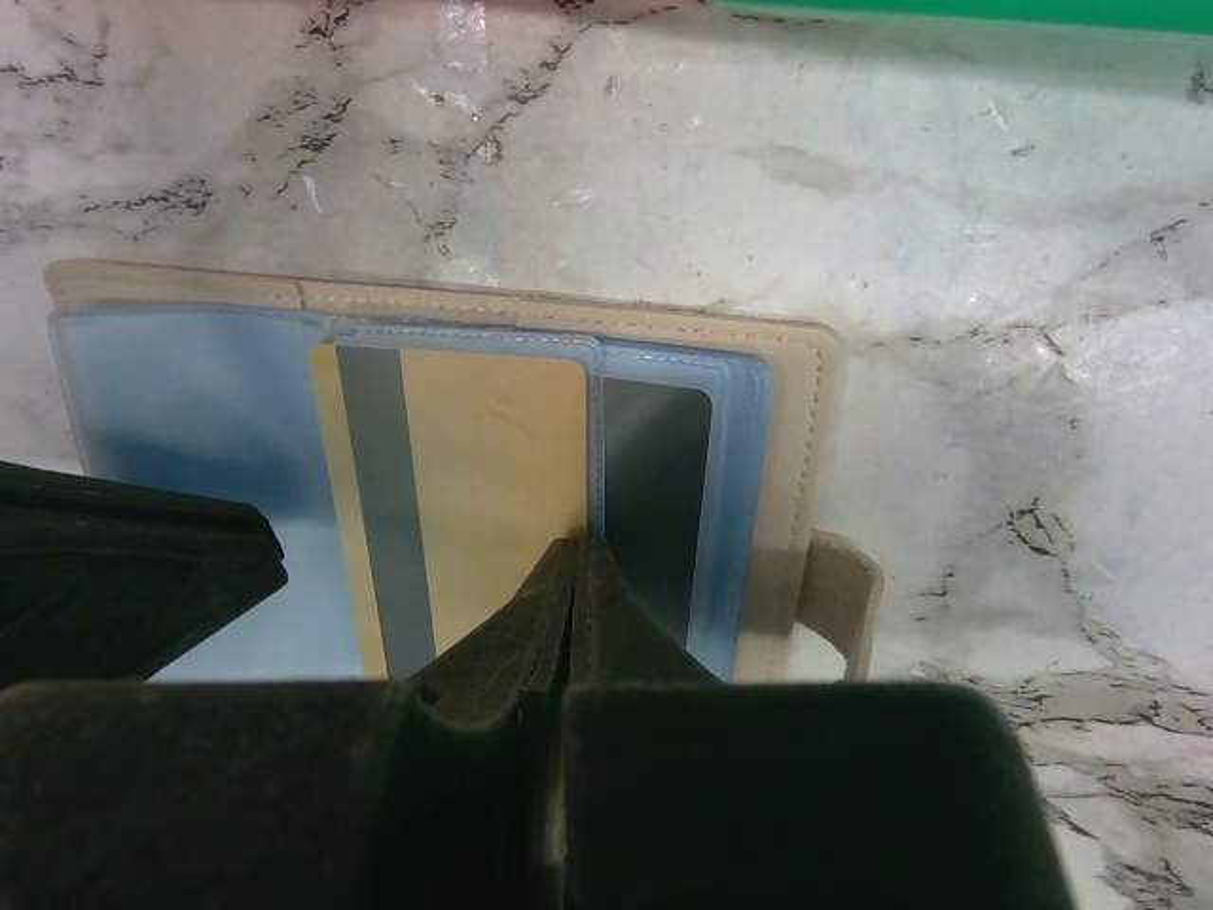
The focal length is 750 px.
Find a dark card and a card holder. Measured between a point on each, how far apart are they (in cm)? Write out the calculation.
Dark card: pixel (654, 493), depth ≈ 14.3 cm
Card holder: pixel (190, 408), depth ≈ 15.3 cm
Difference across the image ≈ 9.7 cm
Depth difference = 15.3 − 14.3 = 1.0 cm
Distance = √(difference across the image² + depth difference²) = √(9.7² + 1.0²) = 9.8 cm
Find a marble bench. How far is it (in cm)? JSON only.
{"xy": [910, 247], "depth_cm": 12.0}
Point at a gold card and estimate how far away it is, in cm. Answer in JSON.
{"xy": [493, 474], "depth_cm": 14.8}
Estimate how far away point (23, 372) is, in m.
0.173
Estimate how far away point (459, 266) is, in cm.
13.8
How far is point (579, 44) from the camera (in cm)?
11.8
